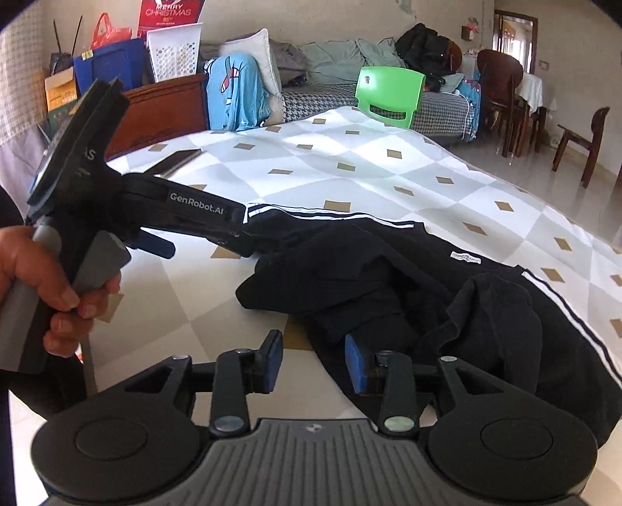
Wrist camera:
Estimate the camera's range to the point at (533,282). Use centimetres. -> 30.3 centimetres
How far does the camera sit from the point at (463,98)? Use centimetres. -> 147.8 centimetres
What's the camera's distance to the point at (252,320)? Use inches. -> 11.3 inches
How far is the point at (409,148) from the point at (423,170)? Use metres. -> 0.121 metres
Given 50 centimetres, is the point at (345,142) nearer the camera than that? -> no
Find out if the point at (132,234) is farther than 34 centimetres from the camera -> no
